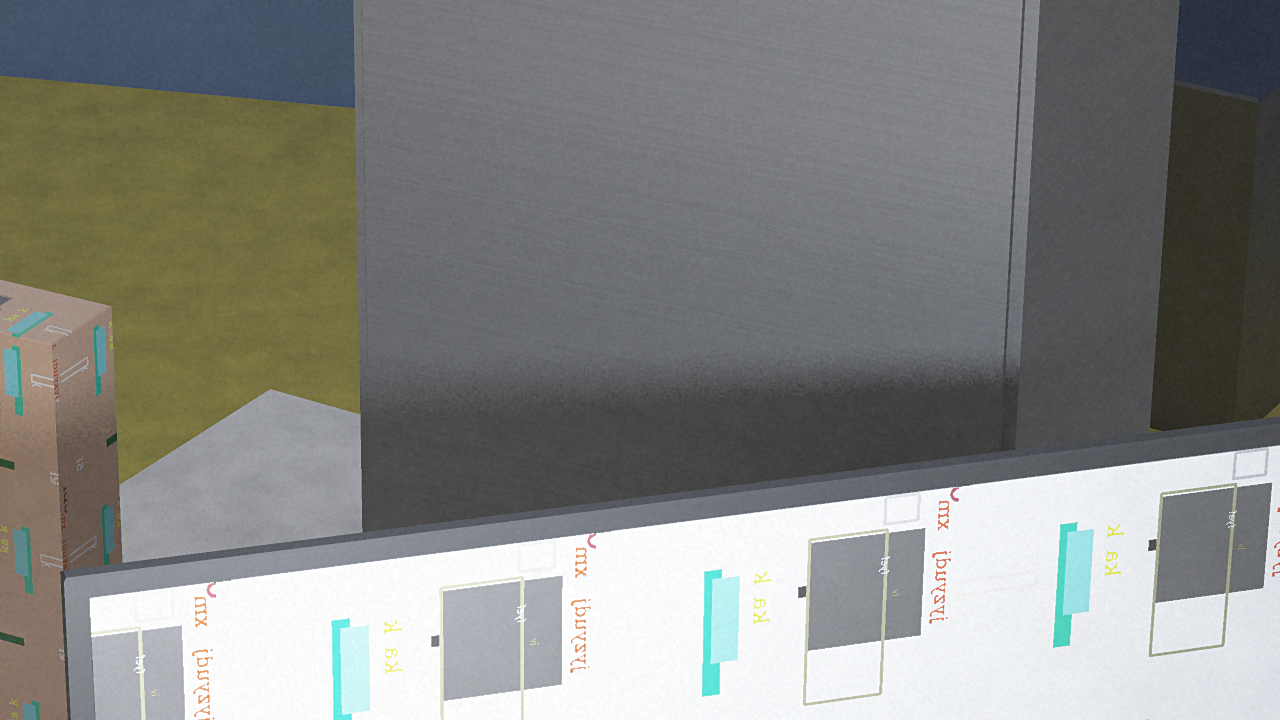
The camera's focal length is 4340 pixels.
> the depth at pixel [1129, 15], in meters? Reply in plain English.
From the look of it, pixel [1129, 15] is 2.01m from the camera.
> Between pixel [1129, 15] and pixel [1044, 346], how far is it, in meters? Reply in plain English.
The segment joining pixel [1044, 346] and pixel [1129, 15] has a length of 0.16m.
> How far does pixel [402, 241] sit from pixel [10, 653], in meters? Reply in plain English.
Pixel [10, 653] and pixel [402, 241] are 0.31m apart.
> Distance between pixel [1059, 323] and pixel [478, 514] please
Give it in meters. Reply in plain English.
Pixel [478, 514] lies at a distance from pixel [1059, 323] of about 0.31m.
> depth of pixel [402, 241]
Give it in meters. Reply in plain English.
The distance from the camera to pixel [402, 241] is 2.09m.
> quick q: pixel [1059, 323] under 1m from the cam? Yes or no?
No
> Where along the depth axis is pixel [1044, 346], counting from the camera, in meters? Reply in plain English.
Along the camera's viewing axis, pixel [1044, 346] is 2.00m out.
